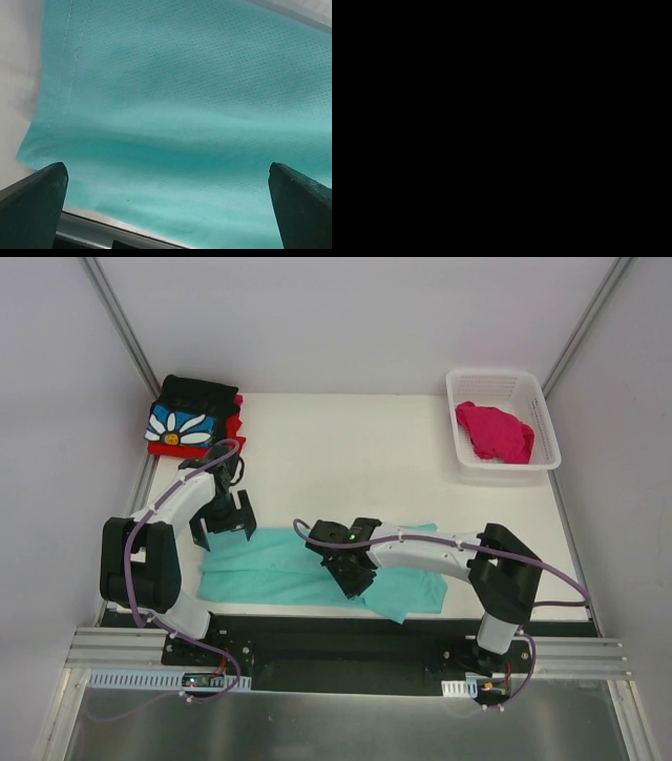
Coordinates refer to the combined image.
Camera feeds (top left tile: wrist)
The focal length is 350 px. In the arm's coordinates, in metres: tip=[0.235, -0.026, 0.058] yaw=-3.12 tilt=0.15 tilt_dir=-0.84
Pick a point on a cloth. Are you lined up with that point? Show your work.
Cloth: at (221, 116)
Where the gripper would land: (174, 111)
Error right in the image ≈ 0.024 m
Error up in the image ≈ -0.003 m
Image right, in the arm's axes = (cos(yaw), sin(yaw)) = (cos(-3.12), sin(-3.12)) = (-1.000, -0.022)
Image up, in the arm's axes = (-sin(yaw), cos(yaw)) = (0.022, -1.000)
Move = error right × image right + error up × image up = 0.024 × (-1.000, -0.022) + (-0.003) × (0.022, -1.000) = (-0.024, 0.002) m
Target = tip + move = (0.235, -0.026) + (-0.024, 0.002) = (0.211, -0.024) m
Length of the move = √((-0.024)² + 0.002²) = 0.024 m
Lined up (within 0.02 m)? 0.024 ≥ 0.02, so no
